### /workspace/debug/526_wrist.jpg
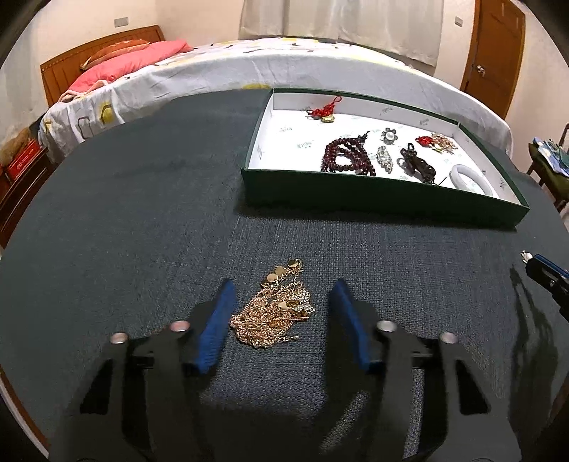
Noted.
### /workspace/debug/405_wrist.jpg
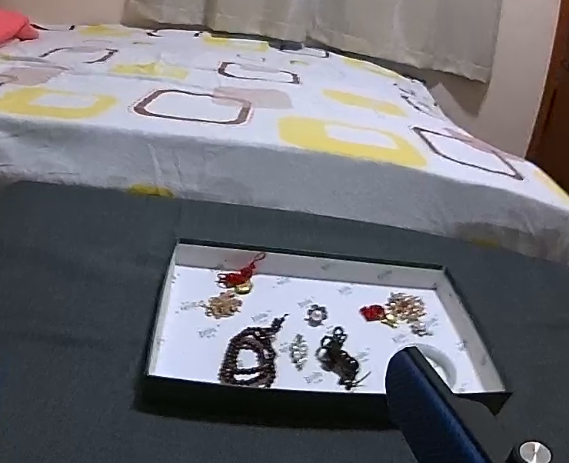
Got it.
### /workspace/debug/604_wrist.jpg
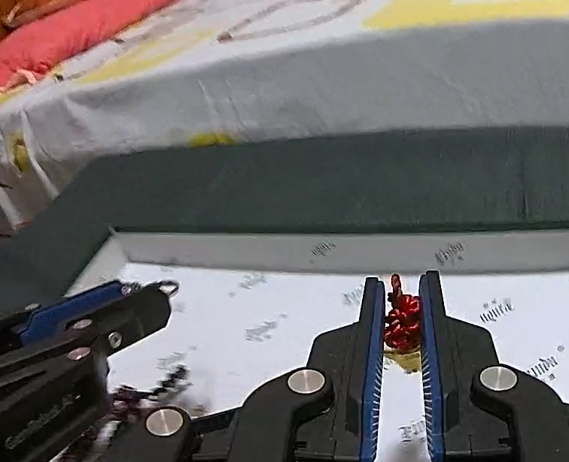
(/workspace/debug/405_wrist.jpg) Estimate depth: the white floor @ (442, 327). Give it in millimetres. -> 512 millimetres
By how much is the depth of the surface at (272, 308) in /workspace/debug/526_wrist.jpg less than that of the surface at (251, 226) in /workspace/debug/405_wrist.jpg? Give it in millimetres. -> 554 millimetres
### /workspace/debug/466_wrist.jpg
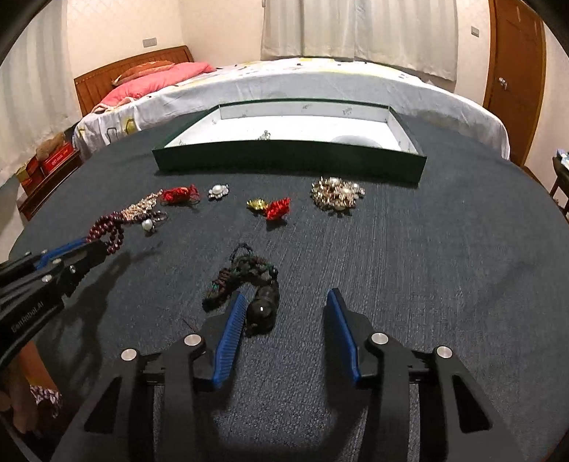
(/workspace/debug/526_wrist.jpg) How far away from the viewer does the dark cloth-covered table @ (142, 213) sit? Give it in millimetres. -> 161 millimetres
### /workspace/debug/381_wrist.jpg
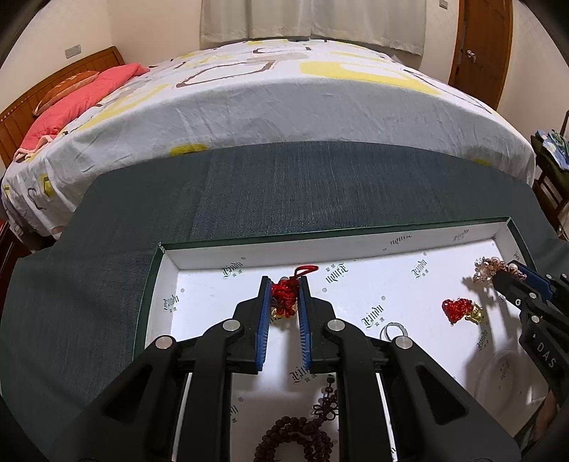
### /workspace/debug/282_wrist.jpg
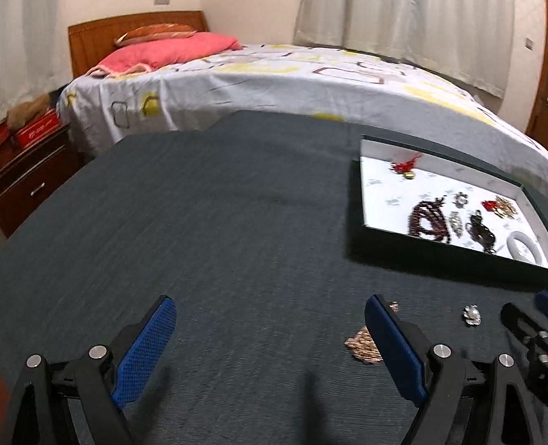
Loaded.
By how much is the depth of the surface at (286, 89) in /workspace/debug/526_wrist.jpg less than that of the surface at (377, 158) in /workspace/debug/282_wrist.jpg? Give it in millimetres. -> 95 millimetres
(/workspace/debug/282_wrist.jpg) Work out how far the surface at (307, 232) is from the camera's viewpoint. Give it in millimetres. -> 246 millimetres
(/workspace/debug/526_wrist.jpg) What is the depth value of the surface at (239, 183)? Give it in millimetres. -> 184 millimetres
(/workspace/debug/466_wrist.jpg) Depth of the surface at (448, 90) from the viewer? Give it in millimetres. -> 1268 millimetres
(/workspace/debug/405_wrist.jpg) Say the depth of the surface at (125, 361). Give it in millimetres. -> 384 millimetres
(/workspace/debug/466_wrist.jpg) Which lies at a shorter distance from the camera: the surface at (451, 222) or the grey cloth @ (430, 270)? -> the grey cloth @ (430, 270)
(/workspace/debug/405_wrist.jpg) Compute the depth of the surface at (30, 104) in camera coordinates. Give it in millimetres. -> 778 millimetres
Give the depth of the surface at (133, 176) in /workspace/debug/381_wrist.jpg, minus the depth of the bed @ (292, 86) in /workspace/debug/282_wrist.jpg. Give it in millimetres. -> -281 millimetres
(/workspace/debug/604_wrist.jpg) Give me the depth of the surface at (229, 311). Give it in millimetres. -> 280 millimetres
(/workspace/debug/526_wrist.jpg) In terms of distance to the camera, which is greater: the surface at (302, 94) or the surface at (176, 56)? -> the surface at (176, 56)
